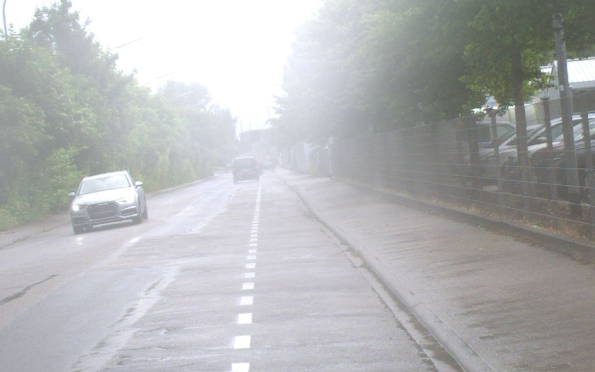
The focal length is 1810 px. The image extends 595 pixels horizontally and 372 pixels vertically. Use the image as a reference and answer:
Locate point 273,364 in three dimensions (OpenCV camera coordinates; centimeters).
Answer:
(-17, 131, 1334)

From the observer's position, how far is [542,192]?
24.4 m

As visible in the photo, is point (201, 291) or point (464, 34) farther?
point (464, 34)

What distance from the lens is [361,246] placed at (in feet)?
95.1

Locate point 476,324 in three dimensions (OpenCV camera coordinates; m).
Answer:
(1.43, 1.10, 14.44)

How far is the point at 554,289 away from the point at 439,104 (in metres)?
27.5

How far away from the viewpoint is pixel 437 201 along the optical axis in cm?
4033

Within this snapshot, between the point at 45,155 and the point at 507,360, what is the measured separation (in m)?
51.7

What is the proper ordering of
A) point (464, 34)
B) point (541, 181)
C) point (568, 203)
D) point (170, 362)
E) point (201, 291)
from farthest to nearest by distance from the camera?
point (464, 34) → point (541, 181) → point (568, 203) → point (201, 291) → point (170, 362)

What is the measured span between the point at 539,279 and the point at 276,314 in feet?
9.06

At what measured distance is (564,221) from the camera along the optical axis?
2251cm

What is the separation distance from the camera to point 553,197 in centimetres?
2311

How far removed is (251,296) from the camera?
63.6ft

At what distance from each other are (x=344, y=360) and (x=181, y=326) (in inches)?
136

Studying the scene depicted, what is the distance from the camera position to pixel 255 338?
1510 cm

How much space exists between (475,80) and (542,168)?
35.8ft

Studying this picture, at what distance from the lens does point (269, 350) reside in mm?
13963

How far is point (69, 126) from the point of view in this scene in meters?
67.7

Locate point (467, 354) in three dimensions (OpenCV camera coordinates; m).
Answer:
(1.22, 1.21, 13.00)

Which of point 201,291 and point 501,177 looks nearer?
point 201,291

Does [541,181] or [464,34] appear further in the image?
[464,34]

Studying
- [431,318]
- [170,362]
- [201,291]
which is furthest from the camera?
[201,291]

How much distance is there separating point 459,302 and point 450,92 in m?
20.2
